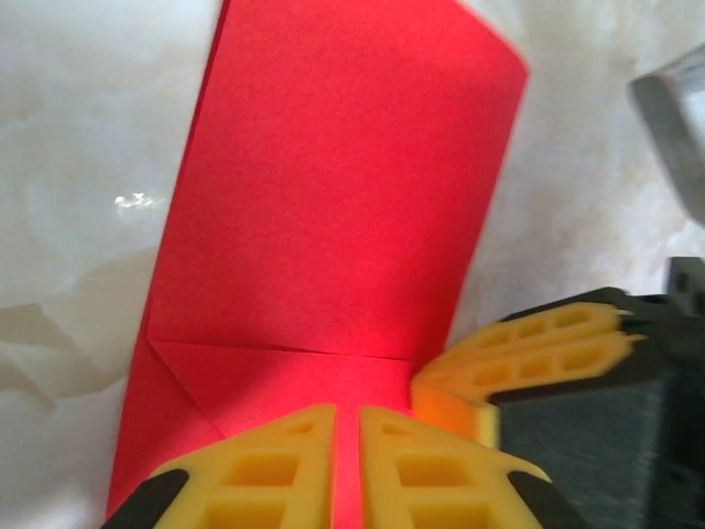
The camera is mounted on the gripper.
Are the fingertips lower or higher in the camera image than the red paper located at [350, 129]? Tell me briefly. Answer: The fingertips are lower in the camera image.
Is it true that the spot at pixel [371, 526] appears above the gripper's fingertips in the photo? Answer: No.
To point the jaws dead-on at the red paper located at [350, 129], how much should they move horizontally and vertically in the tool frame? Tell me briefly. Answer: The offset is 0mm right and 55mm up.
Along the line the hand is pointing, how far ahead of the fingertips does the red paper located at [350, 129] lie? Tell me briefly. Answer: Something like 45mm.
